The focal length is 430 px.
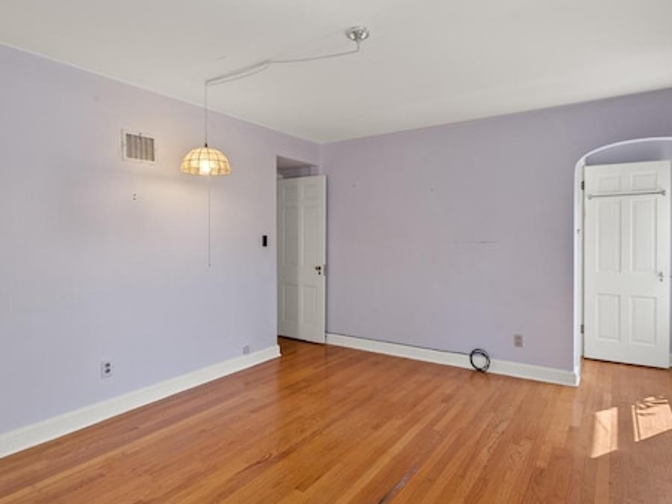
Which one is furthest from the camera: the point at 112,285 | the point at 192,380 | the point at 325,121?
the point at 325,121

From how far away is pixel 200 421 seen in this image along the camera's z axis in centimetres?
325

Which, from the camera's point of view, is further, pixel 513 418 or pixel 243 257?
pixel 243 257

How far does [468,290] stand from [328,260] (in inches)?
72.7

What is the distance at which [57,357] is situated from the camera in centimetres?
296

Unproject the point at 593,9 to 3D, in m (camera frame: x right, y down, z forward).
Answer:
(1.42, -1.34, 2.46)

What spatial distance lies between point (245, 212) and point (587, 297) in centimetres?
406

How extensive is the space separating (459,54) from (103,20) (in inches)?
89.2

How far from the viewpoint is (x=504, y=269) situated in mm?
4556

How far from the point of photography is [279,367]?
15.2ft

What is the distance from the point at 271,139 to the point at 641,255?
14.0 ft

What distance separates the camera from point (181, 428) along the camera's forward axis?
3117mm

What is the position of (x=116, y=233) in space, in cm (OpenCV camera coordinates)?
(-175, -15, 333)

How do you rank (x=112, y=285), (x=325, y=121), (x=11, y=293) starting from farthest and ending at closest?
(x=325, y=121)
(x=112, y=285)
(x=11, y=293)

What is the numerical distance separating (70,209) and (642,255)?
18.3 feet

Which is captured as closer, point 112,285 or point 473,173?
point 112,285

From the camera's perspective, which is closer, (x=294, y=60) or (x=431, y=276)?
(x=294, y=60)

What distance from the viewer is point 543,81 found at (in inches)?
140

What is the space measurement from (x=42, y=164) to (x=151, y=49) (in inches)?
43.2

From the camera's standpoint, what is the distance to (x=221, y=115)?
13.9 feet

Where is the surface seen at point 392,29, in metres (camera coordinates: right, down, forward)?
(0.34, -1.34, 2.61)

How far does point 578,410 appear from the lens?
3629 mm

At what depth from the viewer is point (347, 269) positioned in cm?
558
